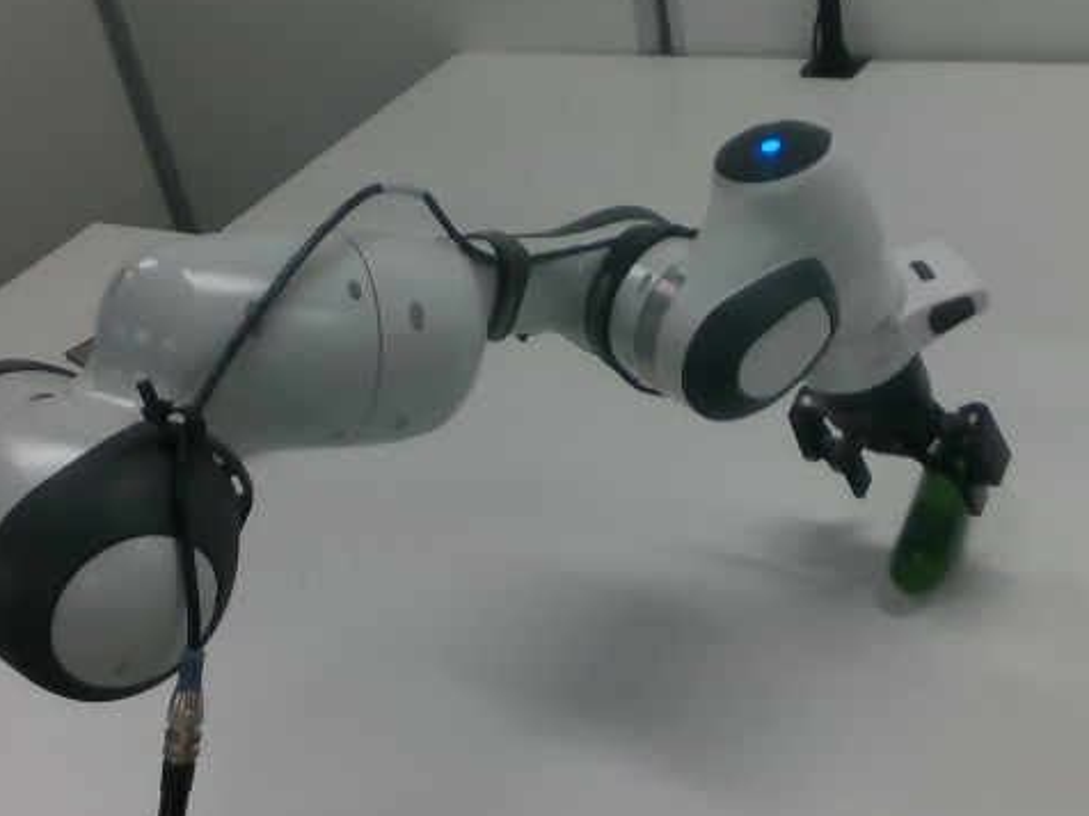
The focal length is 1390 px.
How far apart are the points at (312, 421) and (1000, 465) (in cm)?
52.3
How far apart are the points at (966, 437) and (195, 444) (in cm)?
54.4
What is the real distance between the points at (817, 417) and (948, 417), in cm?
10.0
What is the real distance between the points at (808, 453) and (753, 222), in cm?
29.2
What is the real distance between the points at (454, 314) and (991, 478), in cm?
45.8
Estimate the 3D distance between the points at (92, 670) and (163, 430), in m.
0.101
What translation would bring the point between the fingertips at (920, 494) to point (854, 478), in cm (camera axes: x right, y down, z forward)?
-4.7, -1.1, 0.8
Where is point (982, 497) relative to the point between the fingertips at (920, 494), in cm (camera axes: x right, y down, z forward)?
3.0, -0.3, -4.9
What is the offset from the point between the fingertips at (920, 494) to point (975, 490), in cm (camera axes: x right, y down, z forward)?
2.5, -0.9, -5.2
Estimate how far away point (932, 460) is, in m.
0.957
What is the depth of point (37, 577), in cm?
54.2
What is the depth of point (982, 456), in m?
0.934
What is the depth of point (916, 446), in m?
0.956
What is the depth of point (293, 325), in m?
0.627
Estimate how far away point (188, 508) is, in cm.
57.3
